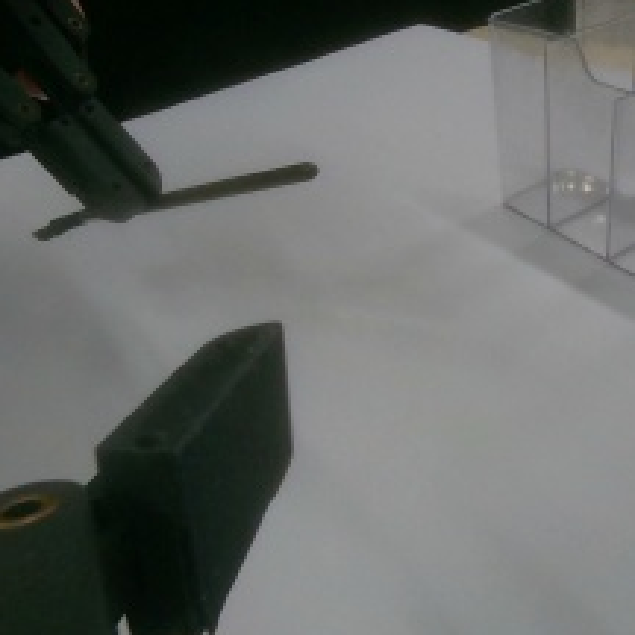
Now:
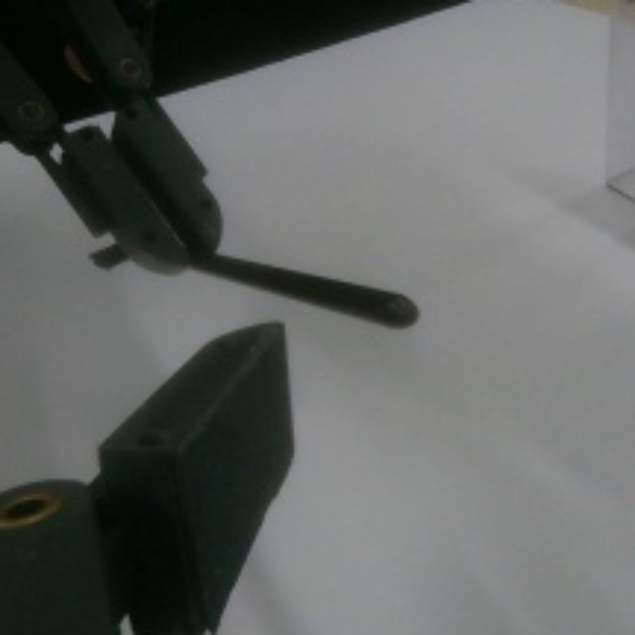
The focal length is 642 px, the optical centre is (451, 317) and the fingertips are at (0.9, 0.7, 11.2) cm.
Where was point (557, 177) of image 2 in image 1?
[458, 198]
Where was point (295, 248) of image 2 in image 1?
[223, 270]
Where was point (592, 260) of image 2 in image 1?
[491, 273]
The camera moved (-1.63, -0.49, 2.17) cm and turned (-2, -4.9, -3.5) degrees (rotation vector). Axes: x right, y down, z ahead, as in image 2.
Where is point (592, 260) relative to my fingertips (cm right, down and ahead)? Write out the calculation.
Same point in image 1: (491, 273)
Lens distortion: small
With the camera's turn undone = (491, 273) rotated by (2, 4.9, 3.5) degrees = (550, 254)
Parallax in x = 550 - 592 = -42 px
Pixels from centre = 550 - 451 = 99 px
Depth = (focal length * move right - pixels from centre * move ahead) / parallax = (642 * (-1.63) - 99 * 2.17) / (-42) = (-1046.46 - 214.83) / (-42) = -1261.29 / (-42) = 30.0 cm
Right of the camera = (x - centre x) * depth / focal length = (592 - 451) * 30.0 / 642 = 6.6 cm
Down from the camera = (y - centre y) * depth / focal length = (260 - 317) * 30.0 / 642 = -2.7 cm
From the fingertips = (right, down, depth) - fingertips = (6.6, -2.7, 30.0) - (0.9, 0.7, 11.2) = (5.7, -3.4, 18.8) cm
Between the fingers? no
